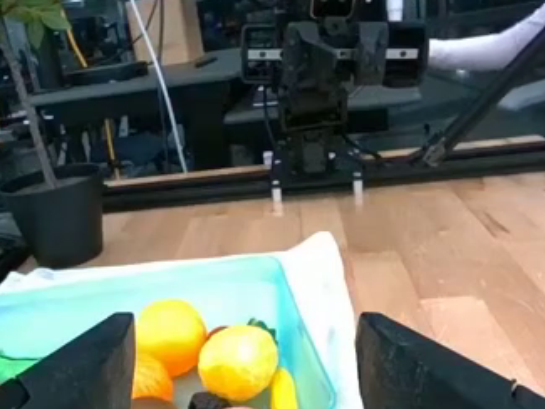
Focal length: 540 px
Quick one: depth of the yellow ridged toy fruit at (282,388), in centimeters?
32.0 cm
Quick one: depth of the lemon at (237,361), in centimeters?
32.3 cm
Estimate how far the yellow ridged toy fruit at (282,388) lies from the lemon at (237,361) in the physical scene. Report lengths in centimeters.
3.1 cm
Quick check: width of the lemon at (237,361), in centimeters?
4.5 cm
